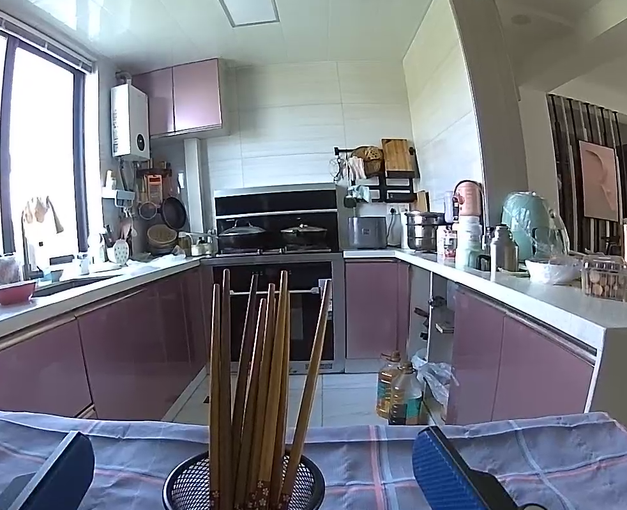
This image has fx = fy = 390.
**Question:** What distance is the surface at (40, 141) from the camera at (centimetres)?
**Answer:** 179.3

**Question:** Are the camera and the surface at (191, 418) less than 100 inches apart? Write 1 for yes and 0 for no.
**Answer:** 1

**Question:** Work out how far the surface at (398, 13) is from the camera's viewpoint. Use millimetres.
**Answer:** 2103

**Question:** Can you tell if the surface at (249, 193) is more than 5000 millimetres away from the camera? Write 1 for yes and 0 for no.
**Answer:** 0

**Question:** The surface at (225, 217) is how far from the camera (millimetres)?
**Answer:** 2846

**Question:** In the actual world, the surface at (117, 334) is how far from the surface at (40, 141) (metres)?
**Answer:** 1.351

